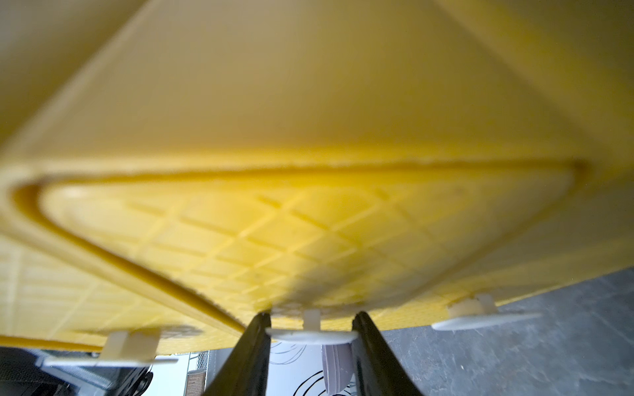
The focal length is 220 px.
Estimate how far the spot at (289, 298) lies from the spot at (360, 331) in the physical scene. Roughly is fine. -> about 3cm
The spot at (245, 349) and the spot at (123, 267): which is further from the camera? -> the spot at (245, 349)
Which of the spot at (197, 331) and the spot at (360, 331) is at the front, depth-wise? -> the spot at (360, 331)
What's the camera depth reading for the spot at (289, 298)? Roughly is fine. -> about 8cm
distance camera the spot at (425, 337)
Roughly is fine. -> about 21cm
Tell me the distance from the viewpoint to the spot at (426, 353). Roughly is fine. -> about 21cm
